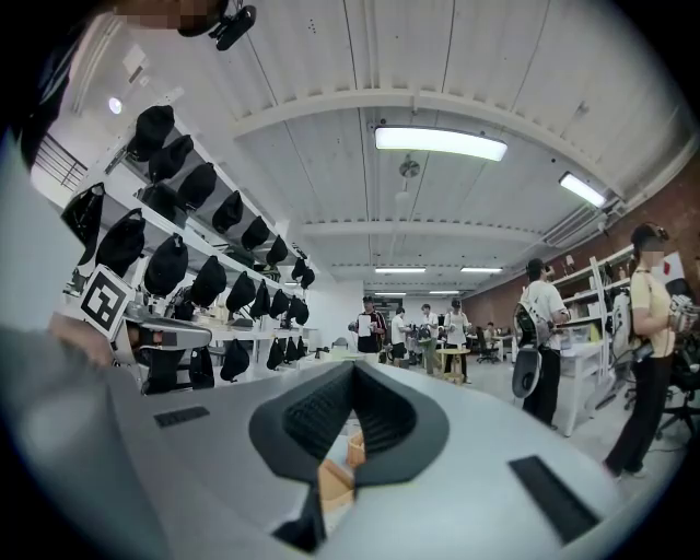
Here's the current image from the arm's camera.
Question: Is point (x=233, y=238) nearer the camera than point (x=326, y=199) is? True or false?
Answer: True

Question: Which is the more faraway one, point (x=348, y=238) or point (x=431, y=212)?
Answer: Point (x=348, y=238)

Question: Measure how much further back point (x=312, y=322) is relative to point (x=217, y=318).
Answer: 2.5m

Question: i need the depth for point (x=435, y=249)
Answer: 3.5m

